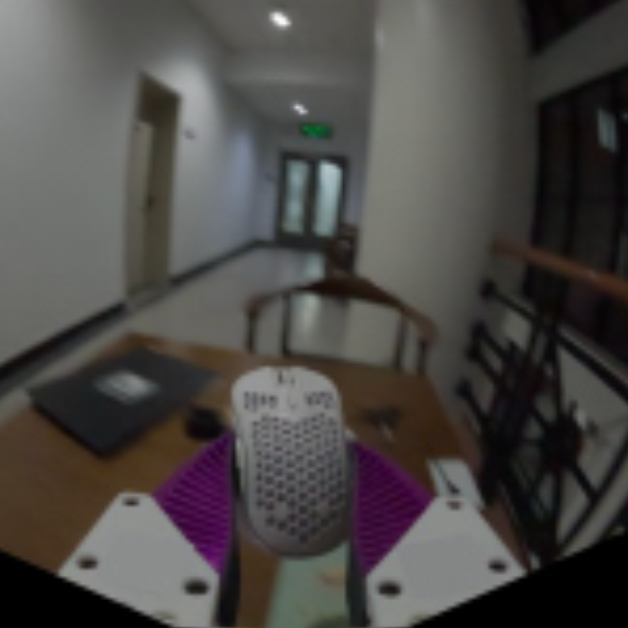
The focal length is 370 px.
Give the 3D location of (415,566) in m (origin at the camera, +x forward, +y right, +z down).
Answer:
(0.070, 0.025, 0.060)

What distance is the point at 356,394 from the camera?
0.696 metres

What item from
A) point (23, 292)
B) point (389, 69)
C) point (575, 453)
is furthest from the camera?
point (23, 292)

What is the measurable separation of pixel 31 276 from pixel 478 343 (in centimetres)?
260.5

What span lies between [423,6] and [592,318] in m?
4.497

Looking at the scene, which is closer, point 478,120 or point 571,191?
point 478,120

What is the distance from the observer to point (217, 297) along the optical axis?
4.027 metres

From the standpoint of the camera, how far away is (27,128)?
4.687ft

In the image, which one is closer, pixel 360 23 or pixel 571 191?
pixel 360 23

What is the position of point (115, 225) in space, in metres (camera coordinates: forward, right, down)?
(2.729, -1.661, -0.746)

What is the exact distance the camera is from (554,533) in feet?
2.396

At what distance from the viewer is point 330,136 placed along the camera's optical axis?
263.50 inches

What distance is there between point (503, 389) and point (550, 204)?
4.971 meters

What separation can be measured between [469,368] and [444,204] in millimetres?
791

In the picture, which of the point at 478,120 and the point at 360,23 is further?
the point at 360,23

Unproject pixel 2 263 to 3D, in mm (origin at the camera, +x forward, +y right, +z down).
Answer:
(1540, -1796, -285)

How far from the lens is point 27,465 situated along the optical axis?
343mm

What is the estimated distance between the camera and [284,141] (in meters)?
6.753

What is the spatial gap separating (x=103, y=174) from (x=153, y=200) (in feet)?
4.056

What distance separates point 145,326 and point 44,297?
3.341ft

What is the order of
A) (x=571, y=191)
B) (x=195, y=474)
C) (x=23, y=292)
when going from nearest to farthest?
(x=195, y=474), (x=23, y=292), (x=571, y=191)

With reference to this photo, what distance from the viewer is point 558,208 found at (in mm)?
4461

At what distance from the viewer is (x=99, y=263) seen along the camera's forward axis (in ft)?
8.503
